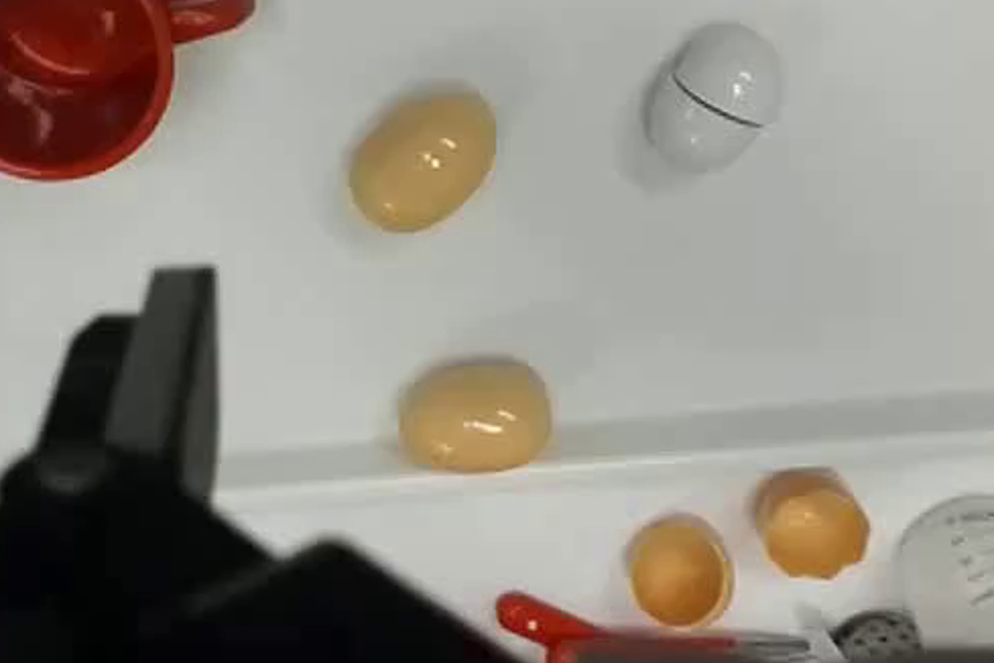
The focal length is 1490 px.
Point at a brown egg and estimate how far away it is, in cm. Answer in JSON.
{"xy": [472, 415], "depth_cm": 61.5}
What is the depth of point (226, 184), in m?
0.612
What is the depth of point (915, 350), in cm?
62.6
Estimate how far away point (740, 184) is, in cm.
60.0
